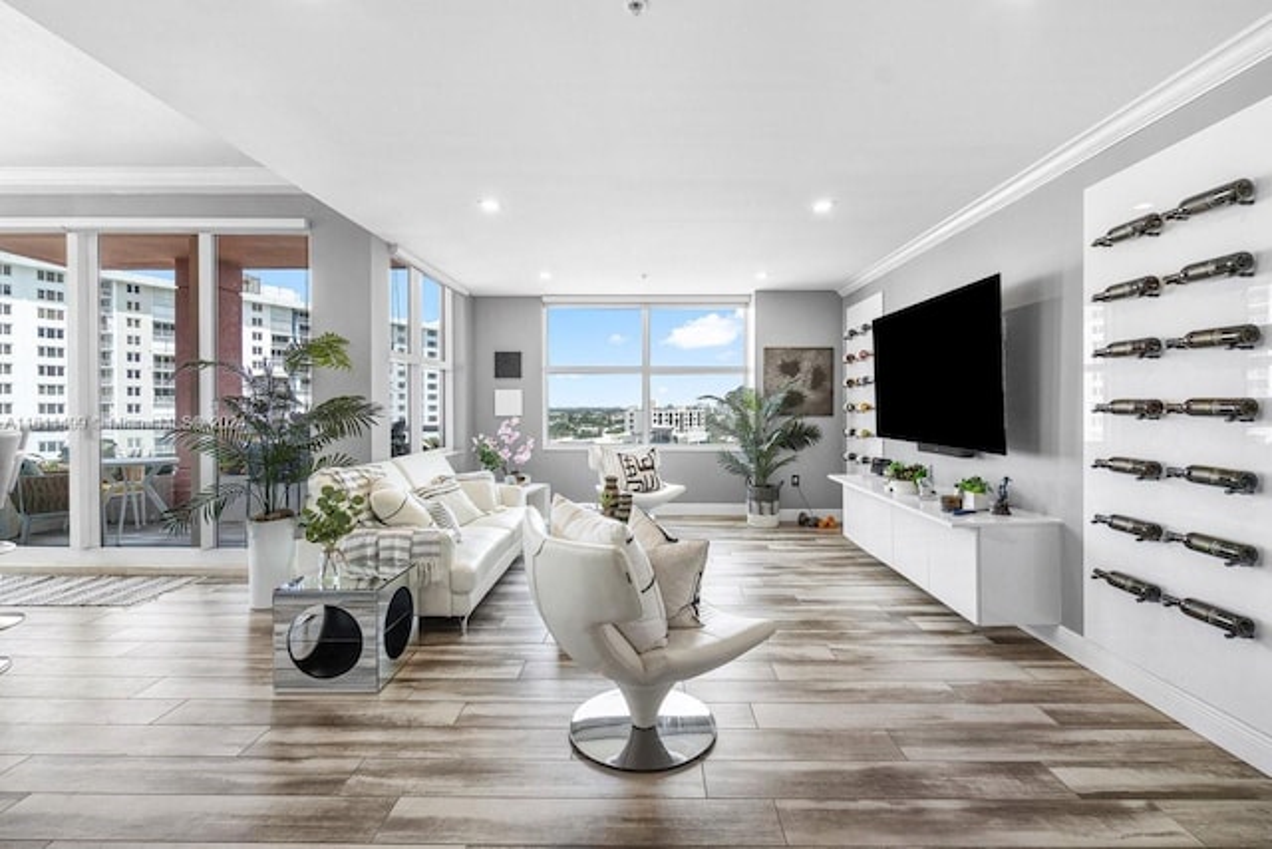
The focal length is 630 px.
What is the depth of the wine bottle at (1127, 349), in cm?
257.2
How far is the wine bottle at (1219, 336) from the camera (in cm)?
218.9
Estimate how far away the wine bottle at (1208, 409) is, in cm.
219.7
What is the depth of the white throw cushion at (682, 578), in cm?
218.6
